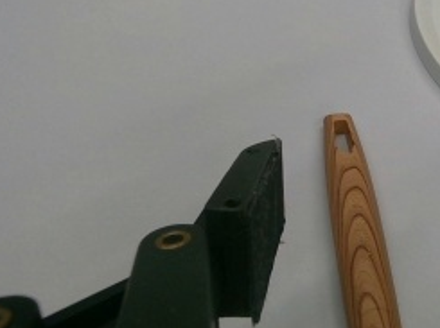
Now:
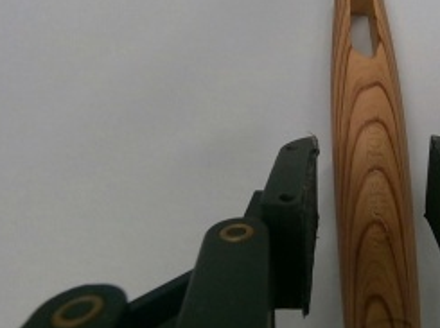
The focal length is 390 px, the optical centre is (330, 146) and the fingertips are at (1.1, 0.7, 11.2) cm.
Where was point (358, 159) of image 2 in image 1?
[347, 210]
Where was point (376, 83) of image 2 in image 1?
[354, 166]
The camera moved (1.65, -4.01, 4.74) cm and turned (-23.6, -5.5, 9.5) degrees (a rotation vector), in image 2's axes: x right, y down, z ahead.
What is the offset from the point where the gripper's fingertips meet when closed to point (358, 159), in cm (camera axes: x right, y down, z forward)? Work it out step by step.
Match in image 1: (347, 210)
Lens distortion: small
With the camera's turn undone = (347, 210) rotated by (23.6, 5.5, -9.5) degrees = (383, 40)
Parallax in y = 40 - 159 = -119 px
Pixels from centre = 40 - 146 = -106 px
Depth = (focal length × move down - pixels from centre × move ahead) / parallax = (390 × (-4.01) - (-106) × 4.74) / (-119) = (-1563.9 - (-502.44)) / (-119) = -1061.46 / (-119) = 8.9 cm
Right of the camera = (x - centre x) × depth / focal length = (358 - 330) × 8.9 / 390 = 0.6 cm
Down from the camera = (y - centre y) × depth / focal length = (159 - 146) × 8.9 / 390 = 0.3 cm
From the fingertips = (right, down, depth) - fingertips = (0.6, 0.3, 8.9) - (1.1, 0.7, 11.2) = (-0.5, -0.4, -2.3) cm
Is that point where the fingertips would close? maybe
